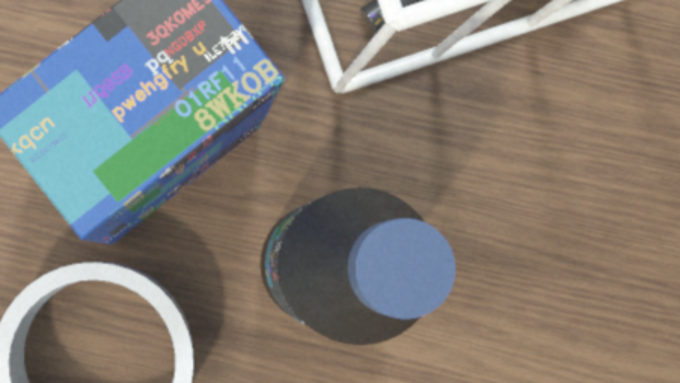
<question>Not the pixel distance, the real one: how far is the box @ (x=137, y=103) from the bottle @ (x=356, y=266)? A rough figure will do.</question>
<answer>114 millimeters.</answer>
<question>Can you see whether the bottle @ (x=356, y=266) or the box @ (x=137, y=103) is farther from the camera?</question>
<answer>The box.</answer>
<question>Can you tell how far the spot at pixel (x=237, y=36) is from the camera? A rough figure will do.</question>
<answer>416 millimeters.</answer>
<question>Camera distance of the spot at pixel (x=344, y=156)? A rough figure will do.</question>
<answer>582 millimeters.</answer>
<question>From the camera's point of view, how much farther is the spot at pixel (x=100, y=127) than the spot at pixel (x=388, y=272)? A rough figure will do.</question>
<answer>60 millimeters.</answer>
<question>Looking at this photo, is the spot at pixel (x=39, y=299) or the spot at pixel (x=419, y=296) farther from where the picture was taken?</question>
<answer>The spot at pixel (x=39, y=299).</answer>
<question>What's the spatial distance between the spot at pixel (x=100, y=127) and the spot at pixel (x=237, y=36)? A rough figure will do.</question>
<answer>59 millimeters.</answer>
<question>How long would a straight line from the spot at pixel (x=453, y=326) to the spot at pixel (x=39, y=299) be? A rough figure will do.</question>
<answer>205 millimeters.</answer>
